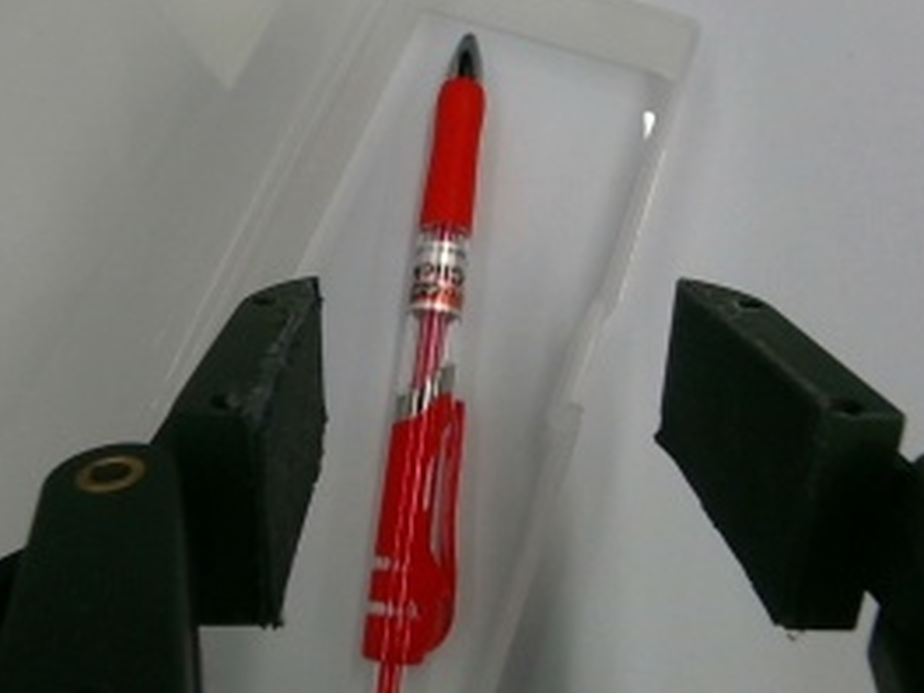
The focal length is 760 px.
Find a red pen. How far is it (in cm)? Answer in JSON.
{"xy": [411, 579], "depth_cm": 14.1}
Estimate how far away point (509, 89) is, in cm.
19.2
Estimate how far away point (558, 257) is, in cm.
17.5
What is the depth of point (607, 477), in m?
0.16
